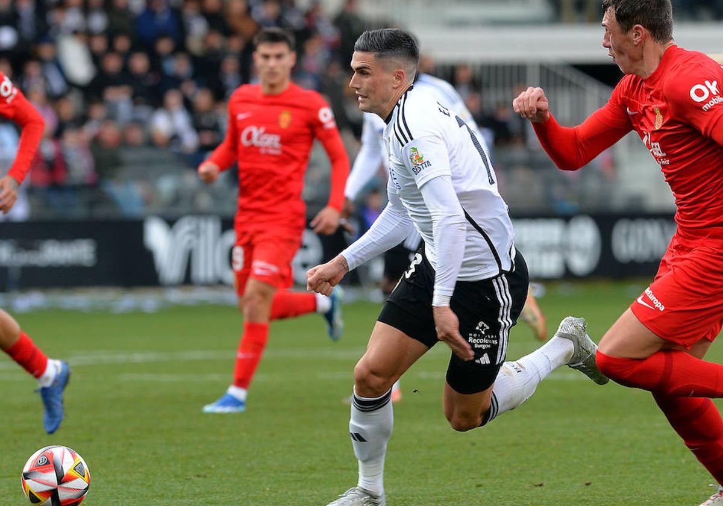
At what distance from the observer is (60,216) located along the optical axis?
117 feet

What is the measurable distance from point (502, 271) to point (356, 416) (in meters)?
0.96

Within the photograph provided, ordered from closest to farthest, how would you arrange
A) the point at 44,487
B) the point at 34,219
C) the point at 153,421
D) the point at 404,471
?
the point at 44,487 → the point at 404,471 → the point at 153,421 → the point at 34,219

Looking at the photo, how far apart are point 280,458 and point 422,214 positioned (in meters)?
3.30

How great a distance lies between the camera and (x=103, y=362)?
2323 centimetres

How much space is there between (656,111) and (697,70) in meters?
0.48

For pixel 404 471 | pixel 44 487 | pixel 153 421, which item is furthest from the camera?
pixel 153 421

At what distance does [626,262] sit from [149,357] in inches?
718

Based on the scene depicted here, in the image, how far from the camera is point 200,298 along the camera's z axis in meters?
37.0

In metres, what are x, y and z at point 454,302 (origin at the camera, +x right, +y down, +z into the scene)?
(0.43, 0.22, 11.05)

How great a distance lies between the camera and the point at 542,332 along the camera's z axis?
61.4 ft

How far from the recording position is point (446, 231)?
1022 centimetres

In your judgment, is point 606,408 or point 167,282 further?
point 167,282

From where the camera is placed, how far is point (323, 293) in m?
11.6

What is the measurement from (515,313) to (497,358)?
27cm

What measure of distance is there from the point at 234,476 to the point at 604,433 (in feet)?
10.9

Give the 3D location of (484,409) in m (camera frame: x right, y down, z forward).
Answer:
(0.60, 0.76, 11.70)

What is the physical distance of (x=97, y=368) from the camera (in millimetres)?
22375

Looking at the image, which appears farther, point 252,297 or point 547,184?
point 547,184

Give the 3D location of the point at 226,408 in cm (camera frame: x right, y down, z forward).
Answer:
(-98, 113, 1753)

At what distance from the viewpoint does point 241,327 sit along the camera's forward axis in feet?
97.8

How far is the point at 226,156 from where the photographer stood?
1916 cm

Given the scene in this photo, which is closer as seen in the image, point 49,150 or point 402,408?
point 402,408
